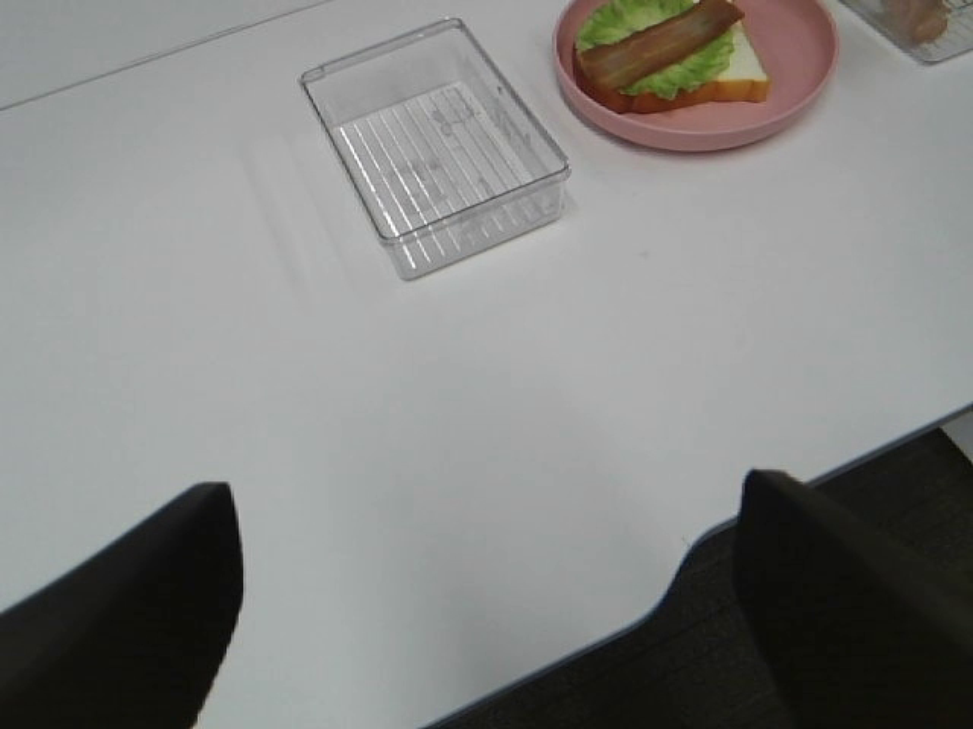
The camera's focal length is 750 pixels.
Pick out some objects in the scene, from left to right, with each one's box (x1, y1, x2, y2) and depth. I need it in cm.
clear plastic basket: [301, 18, 570, 279]; 56.4 cm
pink plate: [553, 0, 838, 152]; 58.2 cm
bread slice: [573, 23, 771, 114]; 54.8 cm
bacon strip: [578, 0, 743, 90]; 55.6 cm

